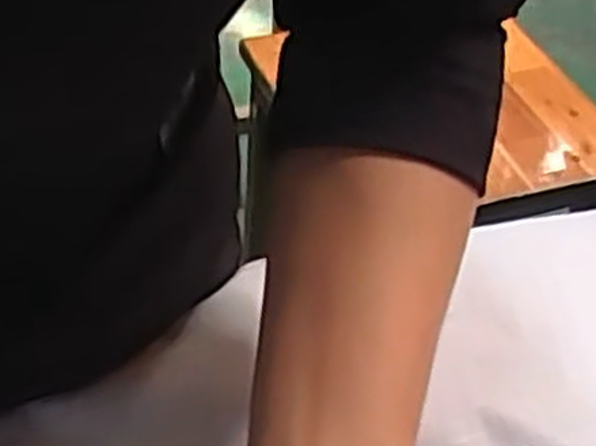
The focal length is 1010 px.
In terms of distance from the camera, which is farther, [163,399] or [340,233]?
[163,399]

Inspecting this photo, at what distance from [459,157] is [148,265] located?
145 millimetres

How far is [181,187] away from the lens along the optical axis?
0.424 metres

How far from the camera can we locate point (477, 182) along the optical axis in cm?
35.6

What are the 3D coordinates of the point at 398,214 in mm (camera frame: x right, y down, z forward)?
(33, -3, 331)

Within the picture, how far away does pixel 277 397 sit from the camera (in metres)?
0.314

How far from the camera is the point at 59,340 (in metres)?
0.405

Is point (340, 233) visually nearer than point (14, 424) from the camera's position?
Yes

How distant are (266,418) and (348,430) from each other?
0.094ft

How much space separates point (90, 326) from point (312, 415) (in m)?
0.141

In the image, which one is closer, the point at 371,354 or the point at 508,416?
the point at 371,354

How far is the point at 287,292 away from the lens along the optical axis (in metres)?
0.334

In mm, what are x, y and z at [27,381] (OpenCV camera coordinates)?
(-104, 62, 404)

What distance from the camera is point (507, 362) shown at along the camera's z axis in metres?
0.450

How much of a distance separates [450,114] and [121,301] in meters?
0.160

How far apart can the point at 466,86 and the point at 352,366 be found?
0.115m

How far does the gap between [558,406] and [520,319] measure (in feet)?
0.183

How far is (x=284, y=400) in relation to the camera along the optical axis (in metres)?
0.312

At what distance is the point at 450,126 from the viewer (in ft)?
1.171

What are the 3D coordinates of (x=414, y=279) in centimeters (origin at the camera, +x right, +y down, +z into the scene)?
(3.8, 1.9, 32.7)

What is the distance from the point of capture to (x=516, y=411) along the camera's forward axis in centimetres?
42.6
